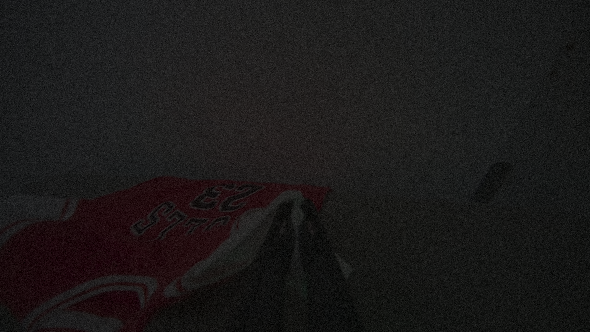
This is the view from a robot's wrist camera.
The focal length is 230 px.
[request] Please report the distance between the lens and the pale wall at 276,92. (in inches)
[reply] 14.3 in
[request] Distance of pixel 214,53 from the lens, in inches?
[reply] 13.1 in
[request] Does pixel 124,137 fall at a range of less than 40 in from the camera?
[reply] Yes
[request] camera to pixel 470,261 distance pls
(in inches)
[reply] 9.5 in
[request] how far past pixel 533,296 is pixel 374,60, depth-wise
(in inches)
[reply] 4.0 in
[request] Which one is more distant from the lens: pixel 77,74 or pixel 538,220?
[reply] Pixel 77,74
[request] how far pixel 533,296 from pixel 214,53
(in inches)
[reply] 18.7 in
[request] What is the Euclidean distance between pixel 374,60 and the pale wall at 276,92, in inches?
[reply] 5.9 in
